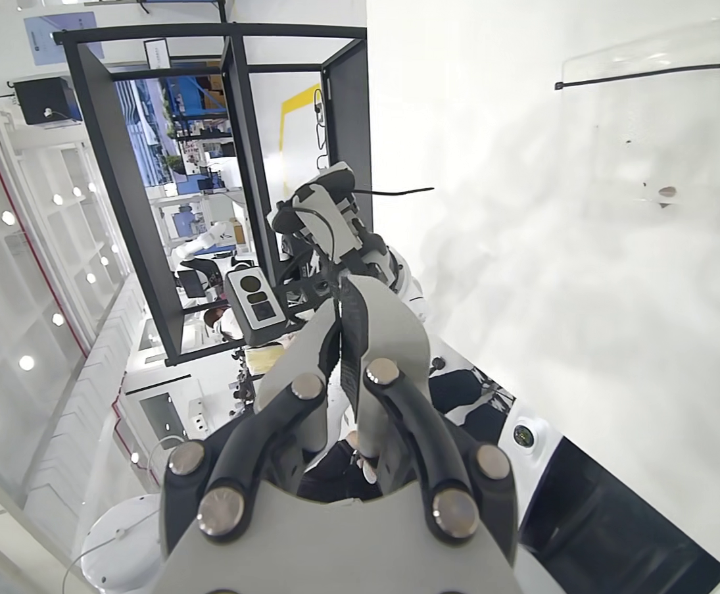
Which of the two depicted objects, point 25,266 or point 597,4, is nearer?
point 597,4

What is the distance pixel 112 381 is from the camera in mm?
3760

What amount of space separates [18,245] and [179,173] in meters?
2.00

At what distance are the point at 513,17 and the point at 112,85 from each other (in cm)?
95.5

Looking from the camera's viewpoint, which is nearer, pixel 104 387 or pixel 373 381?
pixel 373 381

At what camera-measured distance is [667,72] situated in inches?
7.01

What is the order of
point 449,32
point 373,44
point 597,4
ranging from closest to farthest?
point 597,4
point 449,32
point 373,44

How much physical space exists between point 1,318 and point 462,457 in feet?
14.79

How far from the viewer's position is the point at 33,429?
2.87 m

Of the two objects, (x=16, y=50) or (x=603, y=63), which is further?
(x=16, y=50)

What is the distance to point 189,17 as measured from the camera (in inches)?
119.71

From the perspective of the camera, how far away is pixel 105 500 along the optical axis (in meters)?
3.17

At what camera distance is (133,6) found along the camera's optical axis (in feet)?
9.21

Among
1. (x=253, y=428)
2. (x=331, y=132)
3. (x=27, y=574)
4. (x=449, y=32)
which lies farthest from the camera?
(x=27, y=574)

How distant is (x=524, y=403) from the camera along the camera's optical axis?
0.38 metres

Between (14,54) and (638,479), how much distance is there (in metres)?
4.62

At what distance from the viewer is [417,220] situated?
1.553 ft

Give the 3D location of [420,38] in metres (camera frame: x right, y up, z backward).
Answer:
(0.072, 0.312, -0.360)

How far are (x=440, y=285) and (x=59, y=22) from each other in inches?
170.11

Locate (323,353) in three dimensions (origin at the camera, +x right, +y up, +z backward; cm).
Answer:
(-1.2, -1.9, -9.9)

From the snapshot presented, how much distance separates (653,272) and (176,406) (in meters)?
5.24

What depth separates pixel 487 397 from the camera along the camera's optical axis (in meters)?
1.14

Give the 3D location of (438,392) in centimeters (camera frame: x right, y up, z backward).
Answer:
(25.8, -33.8, -111.3)
